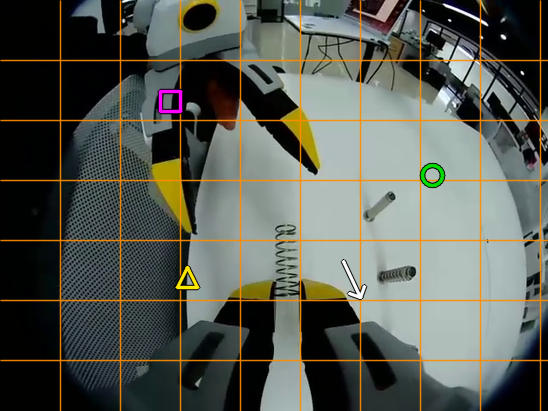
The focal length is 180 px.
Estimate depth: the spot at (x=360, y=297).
The range from the camera to the spot at (x=360, y=297) is 17.2 centimeters.

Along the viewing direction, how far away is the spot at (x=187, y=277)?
In camera coordinates, the spot at (x=187, y=277) has a depth of 17.6 centimeters.

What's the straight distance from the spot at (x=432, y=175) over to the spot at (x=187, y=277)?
The direct distance between the spot at (x=432, y=175) and the spot at (x=187, y=277) works out to 43.7 centimeters.

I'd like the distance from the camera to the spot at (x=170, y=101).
As far as I can tell, the spot at (x=170, y=101) is 9.3 centimeters from the camera.

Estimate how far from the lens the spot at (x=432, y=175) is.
Along the camera's viewing axis, the spot at (x=432, y=175) is 26.1 centimeters out.

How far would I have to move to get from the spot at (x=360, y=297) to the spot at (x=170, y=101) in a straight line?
Straight-line distance, the spot at (x=360, y=297) to the spot at (x=170, y=101): 25.6 centimeters.

